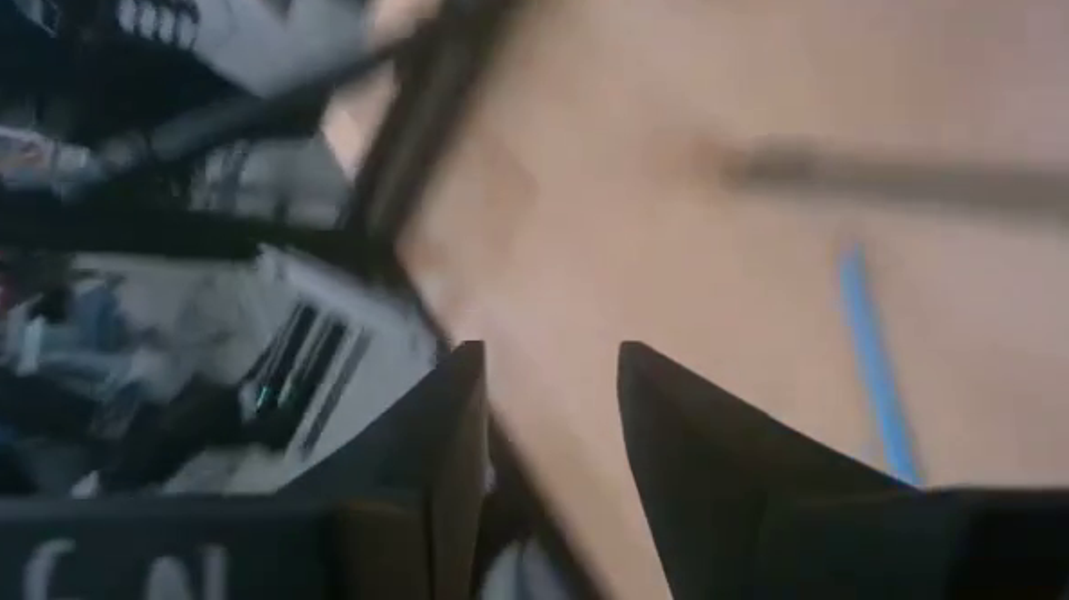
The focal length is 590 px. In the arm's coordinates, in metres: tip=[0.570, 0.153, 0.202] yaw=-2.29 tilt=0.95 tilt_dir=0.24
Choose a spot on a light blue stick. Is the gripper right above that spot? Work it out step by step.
Light blue stick: pixel (875, 364)
Going straight down, the gripper lands at: (901, 359)
Gap right in the picture ≈ -0.009 m
Gap up in the picture ≈ -0.003 m
Picture right, in the arm's axes = (cos(yaw), sin(yaw)) = (cos(-2.29), sin(-2.29)) = (-0.659, -0.752)
Picture up, in the arm's axes = (-sin(yaw), cos(yaw)) = (0.752, -0.659)
Move = gap right × picture right + gap up × picture up = -0.009 × (-0.659, -0.752) + (-0.003) × (0.752, -0.659) = (0.004, 0.009) m
New position = tip + move = (0.570, 0.153) + (0.004, 0.009) = (0.574, 0.162) m
Length of the move = √(0.004² + 0.009²) = 0.010 m
Lined up (within 0.02 m)? 0.010 < 0.02, so yes
